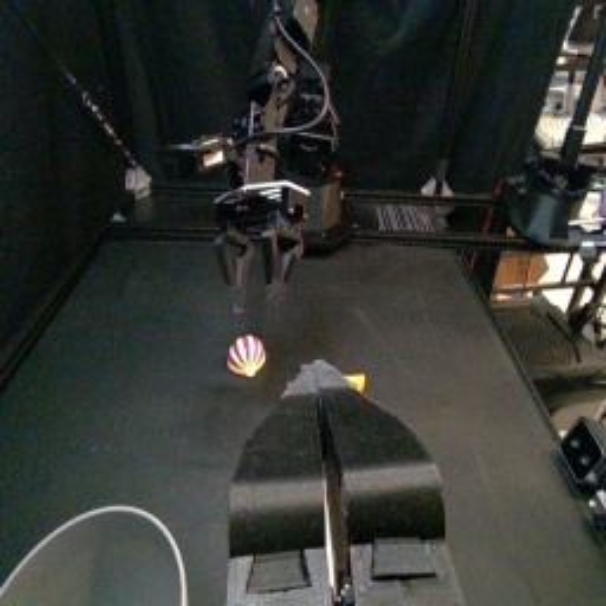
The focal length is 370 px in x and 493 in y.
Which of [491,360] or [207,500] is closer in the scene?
[207,500]

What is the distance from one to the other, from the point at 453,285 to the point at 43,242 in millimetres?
799

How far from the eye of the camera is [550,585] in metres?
0.38

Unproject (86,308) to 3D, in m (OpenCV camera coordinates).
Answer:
(-0.409, 0.009, 0.694)

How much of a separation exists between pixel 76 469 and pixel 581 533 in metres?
0.60

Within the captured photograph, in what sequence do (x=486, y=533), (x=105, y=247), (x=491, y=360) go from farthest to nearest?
(x=105, y=247) → (x=491, y=360) → (x=486, y=533)

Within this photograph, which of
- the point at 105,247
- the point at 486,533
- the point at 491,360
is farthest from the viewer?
the point at 105,247

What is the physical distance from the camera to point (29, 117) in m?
0.67

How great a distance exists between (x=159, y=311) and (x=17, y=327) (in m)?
0.24

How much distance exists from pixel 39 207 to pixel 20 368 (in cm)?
23.8

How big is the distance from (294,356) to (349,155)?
1.937ft

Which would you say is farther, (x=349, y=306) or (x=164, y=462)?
(x=349, y=306)

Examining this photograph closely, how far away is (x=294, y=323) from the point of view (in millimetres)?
662

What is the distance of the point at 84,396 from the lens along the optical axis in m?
0.55

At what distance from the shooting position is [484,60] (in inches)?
37.63

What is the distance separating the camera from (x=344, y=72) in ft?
3.14

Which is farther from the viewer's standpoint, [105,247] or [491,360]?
[105,247]

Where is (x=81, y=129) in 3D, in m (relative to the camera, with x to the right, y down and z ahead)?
(-0.493, -0.289, 0.815)

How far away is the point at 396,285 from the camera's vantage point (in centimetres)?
74.0

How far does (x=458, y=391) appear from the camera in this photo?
1.818 feet

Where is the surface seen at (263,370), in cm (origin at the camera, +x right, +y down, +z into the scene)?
(-6.1, 8.0, 58.3)

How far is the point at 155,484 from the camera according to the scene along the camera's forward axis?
0.45 m

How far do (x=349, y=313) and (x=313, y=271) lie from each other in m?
0.13
